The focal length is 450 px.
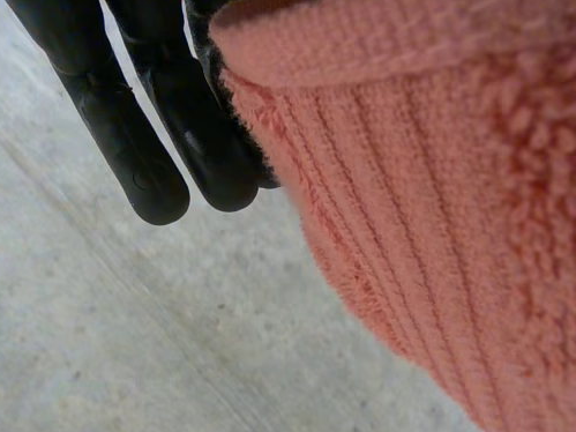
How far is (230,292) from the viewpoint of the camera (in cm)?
71.0

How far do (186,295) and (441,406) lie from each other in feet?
1.445

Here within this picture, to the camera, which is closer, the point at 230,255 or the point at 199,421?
the point at 199,421

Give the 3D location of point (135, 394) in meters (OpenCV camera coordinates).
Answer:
(-0.211, 0.247, 0.622)

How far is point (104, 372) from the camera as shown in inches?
24.53

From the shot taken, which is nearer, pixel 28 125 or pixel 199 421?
pixel 199 421

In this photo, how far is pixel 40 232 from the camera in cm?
67.4

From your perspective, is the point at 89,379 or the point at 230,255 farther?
the point at 230,255

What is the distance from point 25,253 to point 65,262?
0.057 meters

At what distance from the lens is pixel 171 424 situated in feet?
2.029

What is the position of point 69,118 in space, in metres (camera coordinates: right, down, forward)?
(-0.370, -0.165, 0.758)

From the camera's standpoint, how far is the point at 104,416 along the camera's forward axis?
60.3 cm

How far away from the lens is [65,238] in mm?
680

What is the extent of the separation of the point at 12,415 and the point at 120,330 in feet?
0.540

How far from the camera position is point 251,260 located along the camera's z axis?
2.427 ft

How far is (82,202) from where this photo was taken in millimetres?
708

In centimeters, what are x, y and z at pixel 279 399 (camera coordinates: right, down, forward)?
(-1.2, 27.0, 66.6)

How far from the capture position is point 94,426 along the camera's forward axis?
0.595 meters

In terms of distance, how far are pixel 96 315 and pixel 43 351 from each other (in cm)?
8.1

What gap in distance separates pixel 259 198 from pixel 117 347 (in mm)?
326

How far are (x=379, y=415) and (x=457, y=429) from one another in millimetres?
133
